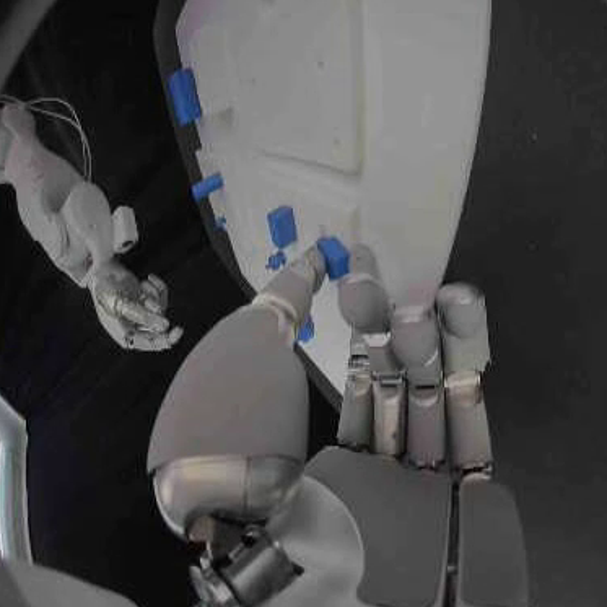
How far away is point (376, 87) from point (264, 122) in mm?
95

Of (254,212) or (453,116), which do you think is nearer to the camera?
(453,116)

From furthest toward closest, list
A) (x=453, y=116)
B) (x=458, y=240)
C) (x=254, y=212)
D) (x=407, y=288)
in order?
(x=254, y=212) → (x=407, y=288) → (x=458, y=240) → (x=453, y=116)

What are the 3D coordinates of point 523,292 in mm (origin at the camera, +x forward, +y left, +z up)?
(72, -103, 6)

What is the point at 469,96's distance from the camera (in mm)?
56

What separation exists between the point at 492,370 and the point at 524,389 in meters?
0.02

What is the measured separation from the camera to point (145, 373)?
0.84m

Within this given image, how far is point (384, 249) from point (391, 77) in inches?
3.01

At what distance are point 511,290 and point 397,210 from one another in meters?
0.07

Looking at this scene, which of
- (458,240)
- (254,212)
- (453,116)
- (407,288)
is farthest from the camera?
(254,212)

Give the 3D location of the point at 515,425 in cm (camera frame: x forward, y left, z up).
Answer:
(9.7, -14.1, -6.5)

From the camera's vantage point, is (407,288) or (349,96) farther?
(407,288)

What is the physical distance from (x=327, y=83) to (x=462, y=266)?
0.333ft

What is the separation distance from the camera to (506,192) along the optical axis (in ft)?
0.21

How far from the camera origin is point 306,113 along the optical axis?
113mm

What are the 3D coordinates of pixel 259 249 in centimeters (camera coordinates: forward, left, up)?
(28.5, 5.7, 5.5)

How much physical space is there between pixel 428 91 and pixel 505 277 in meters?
0.08

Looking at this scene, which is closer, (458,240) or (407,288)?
(458,240)

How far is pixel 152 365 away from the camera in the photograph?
0.86 meters

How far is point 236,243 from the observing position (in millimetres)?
353

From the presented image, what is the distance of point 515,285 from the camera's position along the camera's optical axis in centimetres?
7.5

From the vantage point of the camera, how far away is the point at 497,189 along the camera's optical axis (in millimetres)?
67

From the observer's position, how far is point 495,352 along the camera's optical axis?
0.10 meters
